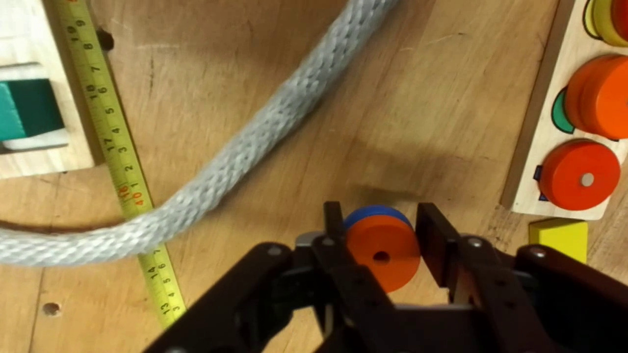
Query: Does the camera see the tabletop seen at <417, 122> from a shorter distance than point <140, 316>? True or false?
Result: true
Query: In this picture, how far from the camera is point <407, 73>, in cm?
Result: 18.5
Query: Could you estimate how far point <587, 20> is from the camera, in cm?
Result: 17.0
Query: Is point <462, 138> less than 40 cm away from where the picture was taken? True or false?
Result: true
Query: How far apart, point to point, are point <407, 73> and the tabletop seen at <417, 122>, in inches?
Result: 1.0
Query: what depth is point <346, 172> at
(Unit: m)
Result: 0.199
